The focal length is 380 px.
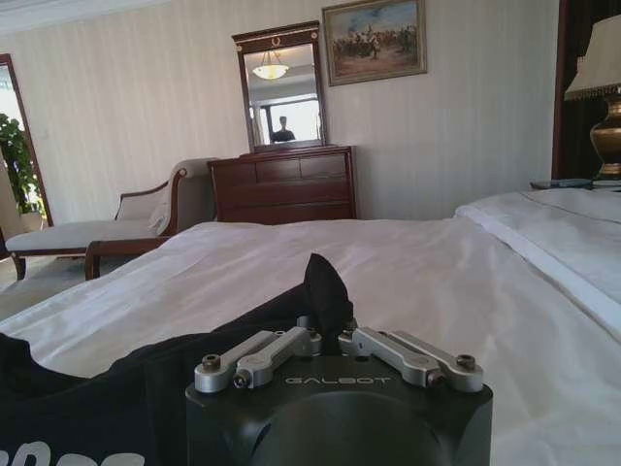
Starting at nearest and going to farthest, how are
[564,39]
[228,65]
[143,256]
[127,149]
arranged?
1. [143,256]
2. [564,39]
3. [228,65]
4. [127,149]

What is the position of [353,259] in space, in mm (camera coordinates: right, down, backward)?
(113, 56, -903)

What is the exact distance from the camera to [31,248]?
10.403ft

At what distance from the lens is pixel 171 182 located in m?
2.84

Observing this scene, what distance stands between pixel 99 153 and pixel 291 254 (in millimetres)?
3473

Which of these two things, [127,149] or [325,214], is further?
[127,149]

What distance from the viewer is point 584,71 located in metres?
1.73

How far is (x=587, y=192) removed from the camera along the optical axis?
1.19m

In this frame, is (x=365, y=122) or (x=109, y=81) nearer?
(x=365, y=122)

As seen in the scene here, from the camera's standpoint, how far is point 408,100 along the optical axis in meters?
3.07

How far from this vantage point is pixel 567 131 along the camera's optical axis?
279.1 centimetres

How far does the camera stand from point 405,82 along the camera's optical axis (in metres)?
3.05

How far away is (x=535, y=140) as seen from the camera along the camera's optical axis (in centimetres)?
295.9

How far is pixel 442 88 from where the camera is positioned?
300.4 centimetres

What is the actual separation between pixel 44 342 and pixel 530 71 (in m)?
3.40

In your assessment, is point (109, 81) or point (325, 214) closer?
point (325, 214)

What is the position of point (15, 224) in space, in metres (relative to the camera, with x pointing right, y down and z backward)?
(-3.395, -0.134, -4.403)

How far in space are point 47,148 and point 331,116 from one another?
2887 millimetres

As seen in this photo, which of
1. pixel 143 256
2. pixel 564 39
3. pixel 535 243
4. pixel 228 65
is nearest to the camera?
pixel 535 243

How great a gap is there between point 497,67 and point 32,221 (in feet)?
16.74

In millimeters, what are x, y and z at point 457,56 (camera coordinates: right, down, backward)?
(1179, -1395, -2931)

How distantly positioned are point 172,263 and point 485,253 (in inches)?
30.56

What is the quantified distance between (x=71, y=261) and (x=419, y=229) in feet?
12.16
